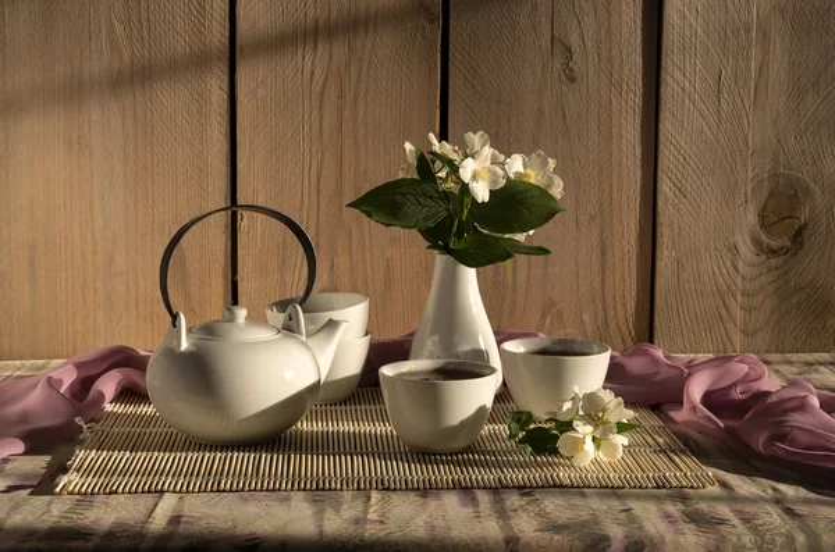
### In the real world, how wide is the white teapot?
Measured across, the white teapot comes to 0.16 m.

### Give your best guess for how wide the white ceramic cup at column 437, row 403 is.
Measured across, the white ceramic cup at column 437, row 403 comes to 0.08 m.

### How long is the bamboo placemat in actual size?
In real life, the bamboo placemat is about 0.45 m long.

### What's the camera's distance to the bamboo placemat?
Measured from the camera, the bamboo placemat is 1.25 m away.

